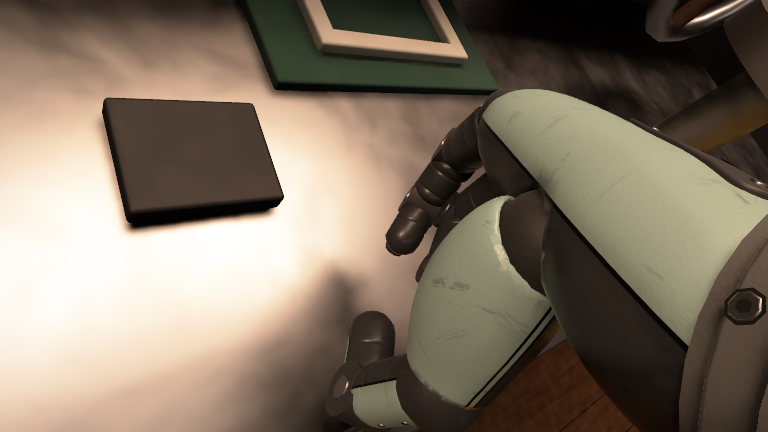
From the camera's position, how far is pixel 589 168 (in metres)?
0.080

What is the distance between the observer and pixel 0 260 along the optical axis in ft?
0.475

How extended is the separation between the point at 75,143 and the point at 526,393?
4.718 feet

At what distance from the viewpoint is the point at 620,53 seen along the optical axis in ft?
1.804

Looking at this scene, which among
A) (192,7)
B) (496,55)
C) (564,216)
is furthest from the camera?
(496,55)

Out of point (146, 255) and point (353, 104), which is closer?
point (146, 255)

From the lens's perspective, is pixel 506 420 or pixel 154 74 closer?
pixel 154 74

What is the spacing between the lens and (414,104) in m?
0.293

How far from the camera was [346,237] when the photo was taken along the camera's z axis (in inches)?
8.63

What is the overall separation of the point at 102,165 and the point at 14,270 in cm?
4.7

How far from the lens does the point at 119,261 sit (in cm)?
16.3

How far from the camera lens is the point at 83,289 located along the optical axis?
0.153 m

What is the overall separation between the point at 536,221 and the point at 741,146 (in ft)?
2.425

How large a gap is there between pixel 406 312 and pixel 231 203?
9.3 cm

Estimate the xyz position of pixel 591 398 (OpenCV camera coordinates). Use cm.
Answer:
(67.7, 59.5, 152.8)

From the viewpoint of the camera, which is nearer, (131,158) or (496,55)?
(131,158)

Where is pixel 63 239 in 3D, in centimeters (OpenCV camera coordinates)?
(-10.7, 0.8, 15.7)

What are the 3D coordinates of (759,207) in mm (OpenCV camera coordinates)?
(52, -1, 64)

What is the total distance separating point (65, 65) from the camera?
0.184 meters

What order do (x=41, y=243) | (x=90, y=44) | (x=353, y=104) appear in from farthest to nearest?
(x=353, y=104), (x=90, y=44), (x=41, y=243)

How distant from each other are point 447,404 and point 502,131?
0.210 feet

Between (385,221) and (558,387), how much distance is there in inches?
57.13

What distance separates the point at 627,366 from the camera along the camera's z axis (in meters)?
0.063
